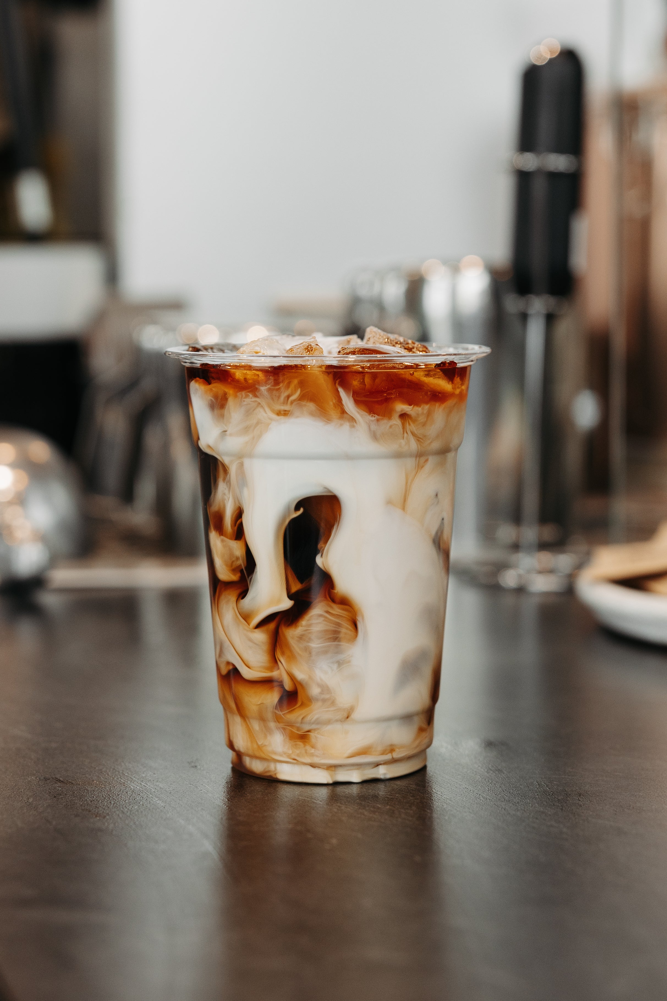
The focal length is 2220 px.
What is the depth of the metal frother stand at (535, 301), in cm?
93.7
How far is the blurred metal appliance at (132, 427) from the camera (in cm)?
110.4
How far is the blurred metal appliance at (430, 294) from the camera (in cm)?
99.7
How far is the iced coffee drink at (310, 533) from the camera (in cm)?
63.4
